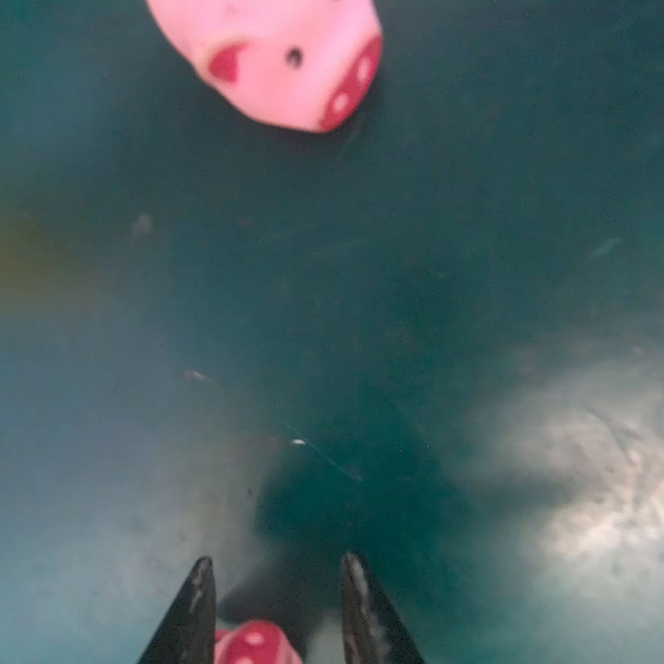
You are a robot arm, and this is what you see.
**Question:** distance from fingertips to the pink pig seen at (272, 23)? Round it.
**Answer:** 10 centimetres

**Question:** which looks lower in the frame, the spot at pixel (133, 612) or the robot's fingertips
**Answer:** the spot at pixel (133, 612)

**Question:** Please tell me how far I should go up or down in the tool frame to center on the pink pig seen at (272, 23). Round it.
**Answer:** 10 centimetres up

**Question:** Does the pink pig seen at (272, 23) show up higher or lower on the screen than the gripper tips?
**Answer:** higher

